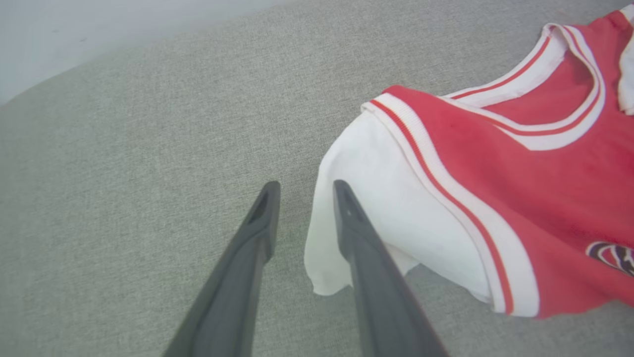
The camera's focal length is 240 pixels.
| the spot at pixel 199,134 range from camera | 19 cm |
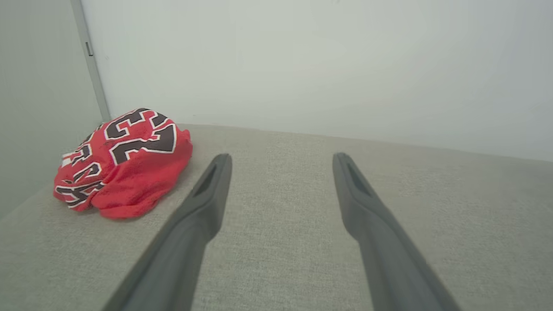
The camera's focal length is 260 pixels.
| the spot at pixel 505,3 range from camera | 49 cm |
